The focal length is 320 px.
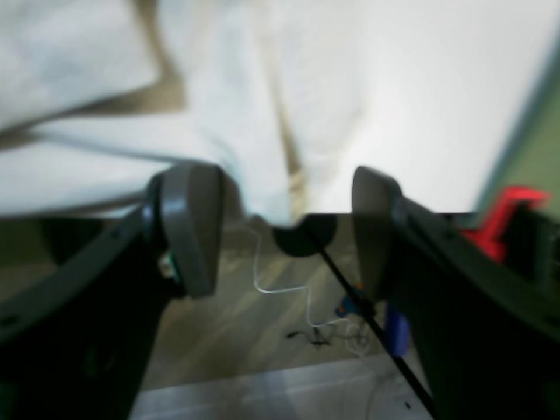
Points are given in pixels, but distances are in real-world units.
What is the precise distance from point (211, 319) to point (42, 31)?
3.672ft

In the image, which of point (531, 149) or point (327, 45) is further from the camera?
point (531, 149)

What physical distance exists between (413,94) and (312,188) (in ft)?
0.202

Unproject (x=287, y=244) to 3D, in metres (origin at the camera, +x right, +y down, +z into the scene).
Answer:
(0.027, 0.116, 1.065)

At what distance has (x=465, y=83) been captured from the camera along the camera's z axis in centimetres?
14.4

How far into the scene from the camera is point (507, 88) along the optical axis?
152 mm

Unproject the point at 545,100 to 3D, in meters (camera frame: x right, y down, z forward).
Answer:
(0.135, -0.056, 0.159)

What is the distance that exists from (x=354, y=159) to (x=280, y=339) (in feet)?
4.035

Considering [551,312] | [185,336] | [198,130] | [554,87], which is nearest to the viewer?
[551,312]

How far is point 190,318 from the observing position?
1087 millimetres

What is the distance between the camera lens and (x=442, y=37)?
5.14 inches

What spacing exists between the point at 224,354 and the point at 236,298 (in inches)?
10.56

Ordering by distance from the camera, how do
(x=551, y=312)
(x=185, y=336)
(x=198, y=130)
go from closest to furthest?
(x=551, y=312), (x=198, y=130), (x=185, y=336)

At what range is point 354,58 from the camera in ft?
0.410

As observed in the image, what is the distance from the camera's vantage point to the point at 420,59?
0.435 ft

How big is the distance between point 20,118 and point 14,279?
105.8cm

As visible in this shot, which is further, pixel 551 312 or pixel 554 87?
pixel 554 87

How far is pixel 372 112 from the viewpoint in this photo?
5.41 inches

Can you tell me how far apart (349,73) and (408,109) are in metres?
0.035

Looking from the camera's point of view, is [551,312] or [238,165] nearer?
[551,312]

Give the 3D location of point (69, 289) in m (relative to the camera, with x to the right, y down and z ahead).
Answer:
(-0.042, 0.016, 0.064)

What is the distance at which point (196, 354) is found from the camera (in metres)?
1.164

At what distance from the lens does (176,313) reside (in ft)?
3.487
